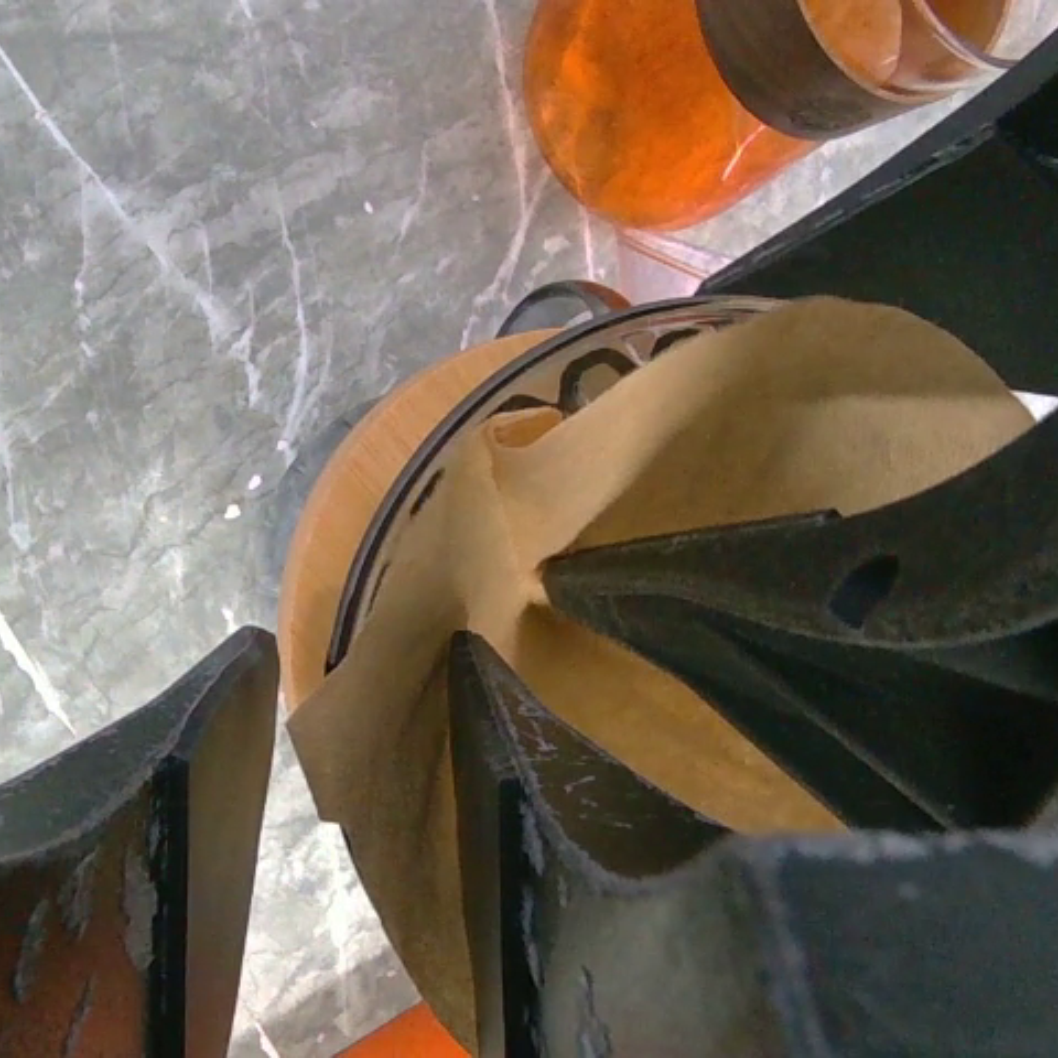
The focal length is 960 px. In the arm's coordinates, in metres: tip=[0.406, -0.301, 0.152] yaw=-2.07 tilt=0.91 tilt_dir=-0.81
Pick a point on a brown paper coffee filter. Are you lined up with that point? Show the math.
Brown paper coffee filter: pixel (818, 408)
Going straight down, the gripper lands at: (312, 624)
Error right in the picture ≈ 0.055 m
Error up in the picture ≈ 0.036 m
Picture right, in the arm's axes = (cos(yaw), sin(yaw)) = (cos(-2.07), sin(-2.07)) = (-0.479, -0.878)
Picture up, in the arm's axes = (-sin(yaw), cos(yaw)) = (0.878, -0.479)
Move = error right × picture right + error up × picture up = 0.055 × (-0.479, -0.878) + 0.036 × (0.878, -0.479) = (0.005, -0.066) m
Goal = tip + move = (0.406, -0.301) + (0.005, -0.066) = (0.411, -0.367) m
Length of the move = √(0.005² + (-0.066)²) = 0.066 m
Lined up (within 0.02 m)? 0.066 ≥ 0.02, so no
